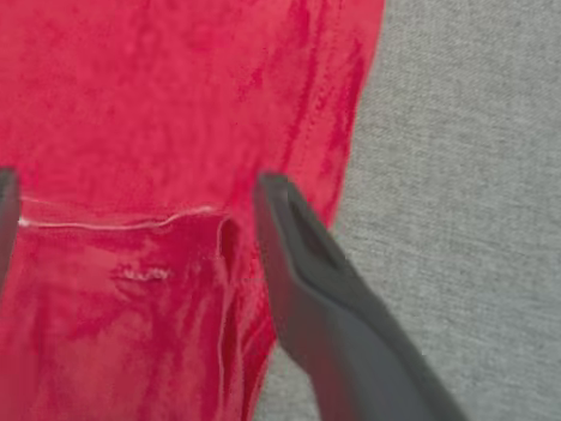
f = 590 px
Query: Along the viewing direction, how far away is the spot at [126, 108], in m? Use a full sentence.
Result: The depth of the spot at [126, 108] is 0.166 meters.
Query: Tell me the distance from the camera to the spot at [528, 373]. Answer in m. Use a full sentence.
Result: In camera coordinates, the spot at [528, 373] has a depth of 0.171 meters.
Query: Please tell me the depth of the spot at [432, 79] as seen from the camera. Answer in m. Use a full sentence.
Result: The estimated depth of the spot at [432, 79] from the camera is 0.190 meters.
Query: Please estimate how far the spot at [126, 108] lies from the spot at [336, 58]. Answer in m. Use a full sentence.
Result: The spot at [126, 108] and the spot at [336, 58] sit about 0.063 meters from each other.
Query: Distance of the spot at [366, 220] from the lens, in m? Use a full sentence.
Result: The camera is separated from the spot at [366, 220] by 0.173 meters.
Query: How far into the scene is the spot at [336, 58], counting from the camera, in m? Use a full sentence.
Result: Along the camera's viewing axis, the spot at [336, 58] is 0.179 meters out.
